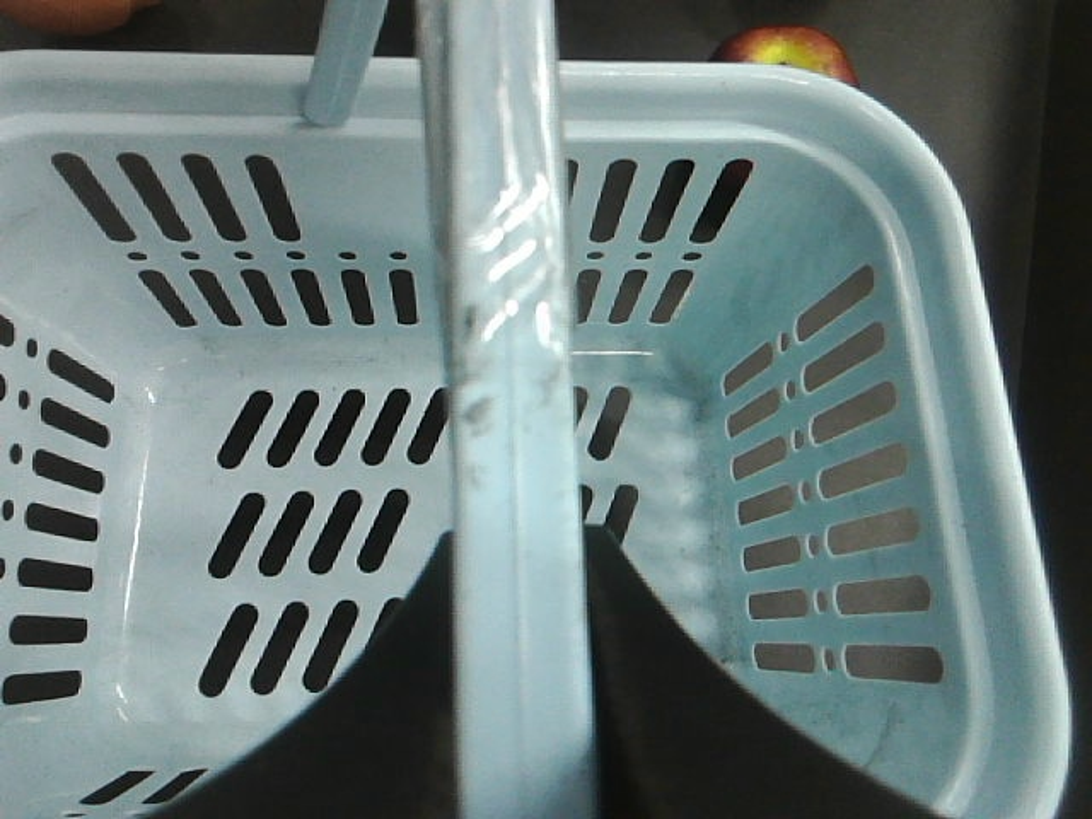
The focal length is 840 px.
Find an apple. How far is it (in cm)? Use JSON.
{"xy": [802, 46], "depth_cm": 38.9}
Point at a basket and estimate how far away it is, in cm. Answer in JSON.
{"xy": [226, 468], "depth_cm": 33.8}
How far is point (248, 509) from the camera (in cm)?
33.4
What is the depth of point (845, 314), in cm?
24.1
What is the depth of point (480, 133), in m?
0.097
